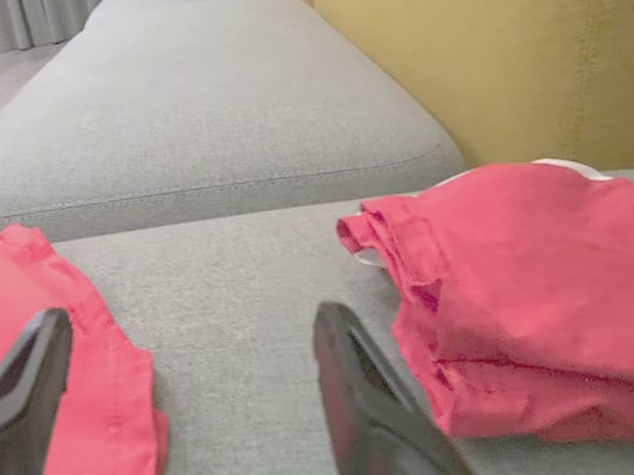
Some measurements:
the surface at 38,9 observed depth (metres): 3.192
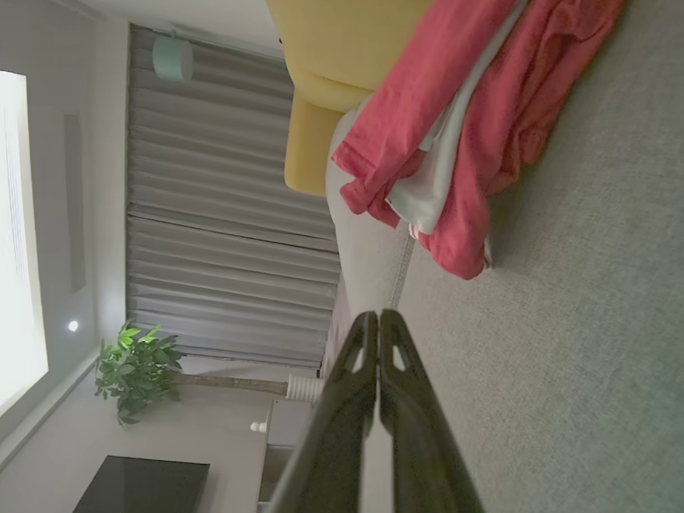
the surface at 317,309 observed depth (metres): 4.025
